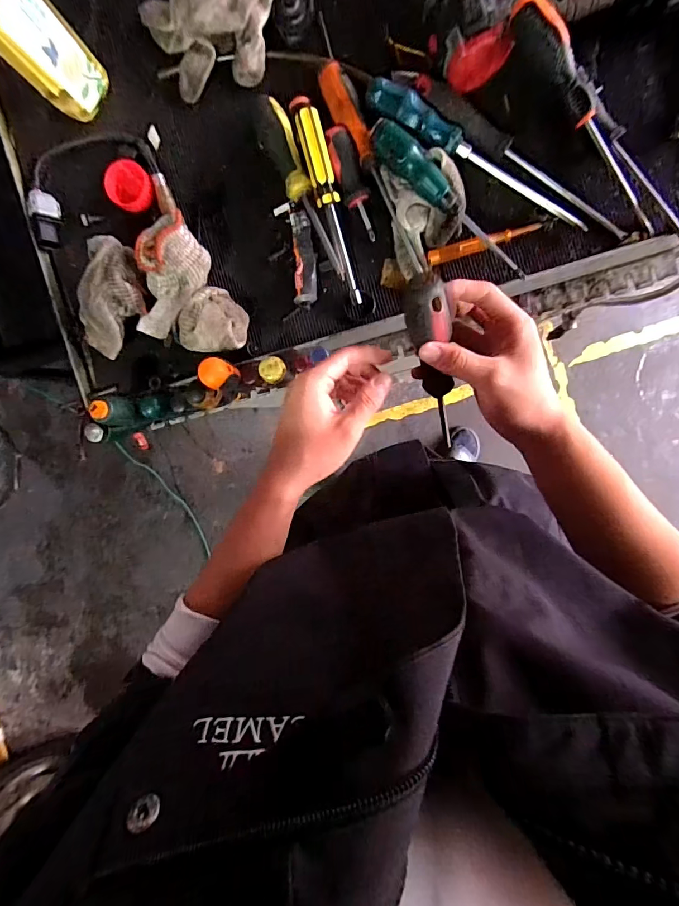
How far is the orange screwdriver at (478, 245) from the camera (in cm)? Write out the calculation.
Opposite edges: (428, 261), (545, 224)
Actual span across the line of sight ≈ 12.3 cm
Span in pixels = √((545 − 428)² + (261 − 224)²) = 123 px
Focal length ≈ 420 px
Distance from the camera = focal length × actual span / span in pixels = 420 × 12.3 / 123 = 42.0 cm
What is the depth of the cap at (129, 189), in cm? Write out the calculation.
Opposite edges: (128, 158), (129, 213)
Actual span across the line of sight ≈ 6.0 cm
Span in pixels = √((129 − 128)² + (213 − 158)²) = 55 px
Distance from the camera = focal length × actual span / span in pixels = 420 × 6.0 / 55 = 45.8 cm
